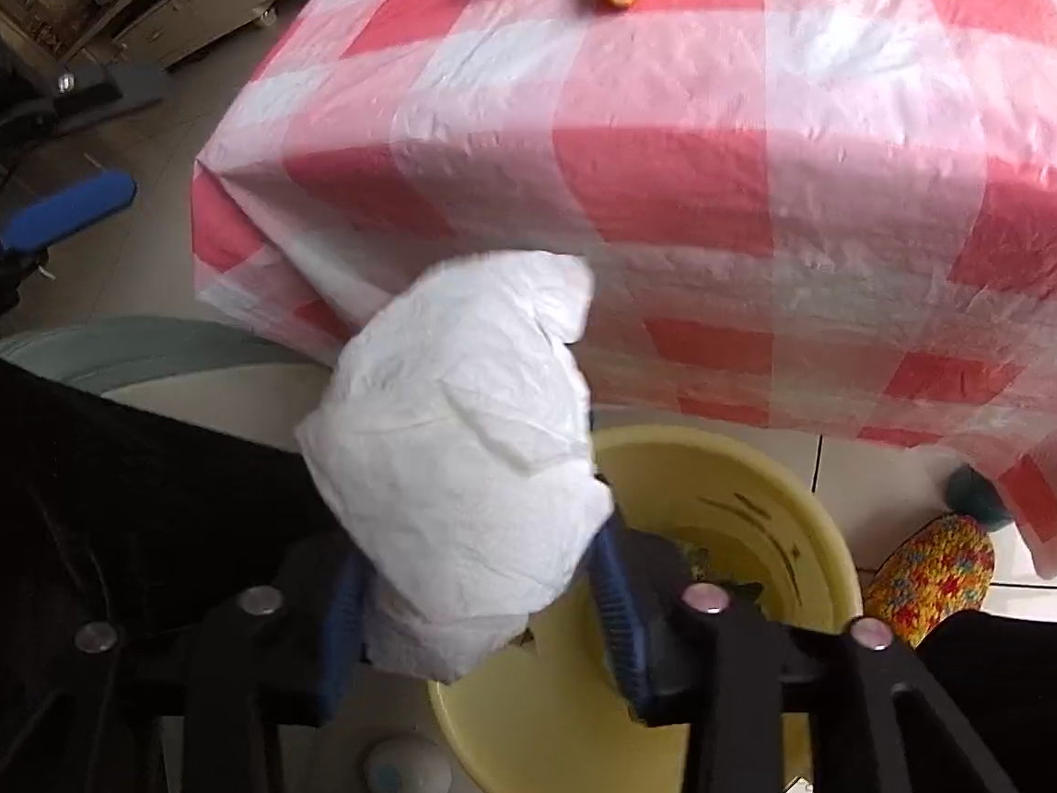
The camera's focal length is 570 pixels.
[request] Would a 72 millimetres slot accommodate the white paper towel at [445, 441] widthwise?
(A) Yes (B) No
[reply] A
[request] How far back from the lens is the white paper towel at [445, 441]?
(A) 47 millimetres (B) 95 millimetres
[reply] B
